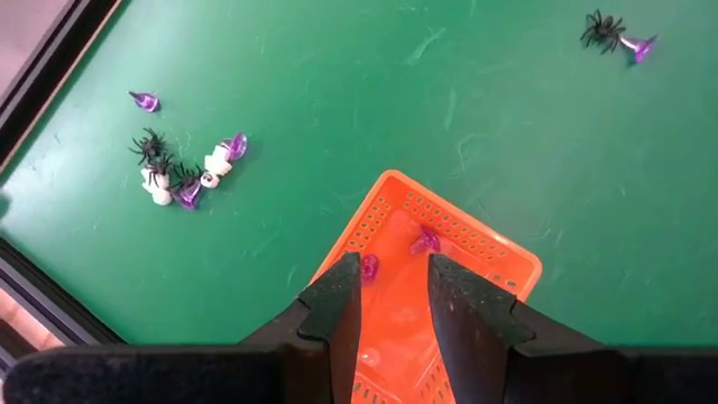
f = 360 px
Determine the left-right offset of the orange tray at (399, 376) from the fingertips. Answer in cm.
right by 1.8 centimetres
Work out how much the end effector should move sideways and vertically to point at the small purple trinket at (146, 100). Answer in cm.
left by 20.4 centimetres and up by 3.4 centimetres
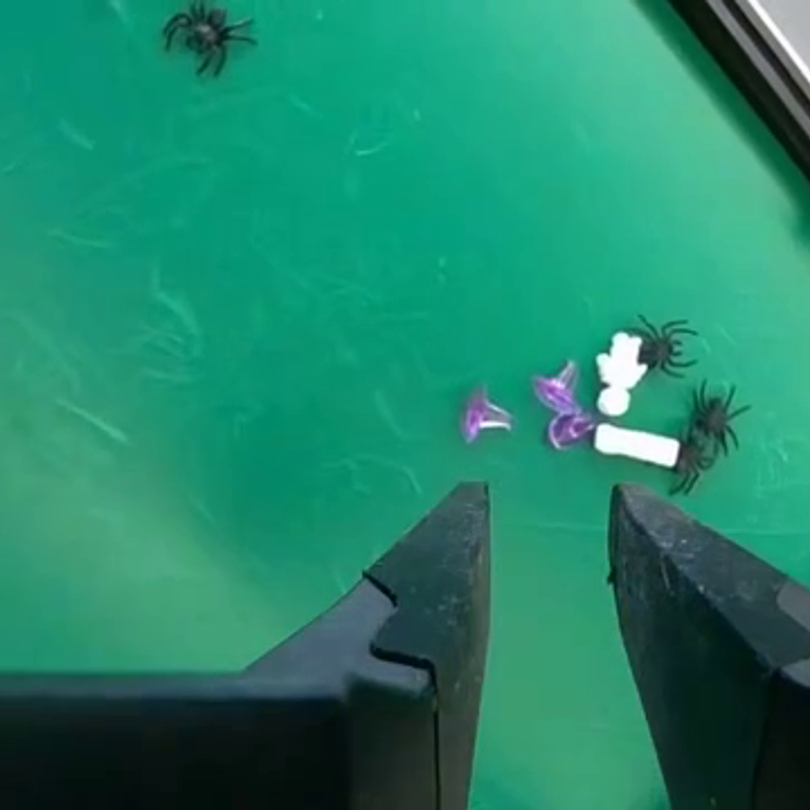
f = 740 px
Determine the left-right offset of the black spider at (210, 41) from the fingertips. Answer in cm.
left by 12.1 centimetres
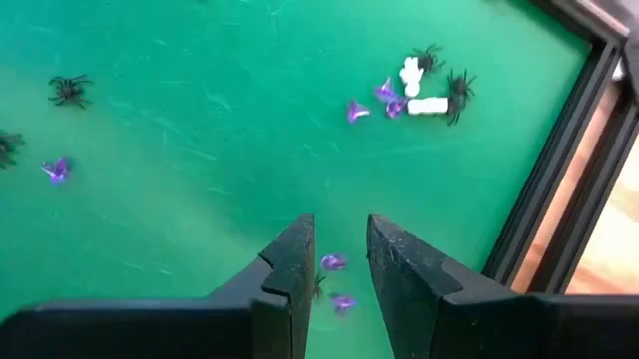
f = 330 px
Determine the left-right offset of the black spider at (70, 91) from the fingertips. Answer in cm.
left by 21.6 centimetres
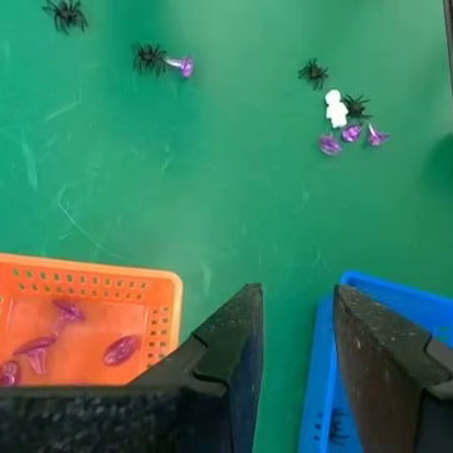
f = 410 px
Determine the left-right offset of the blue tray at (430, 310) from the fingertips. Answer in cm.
right by 12.0 centimetres
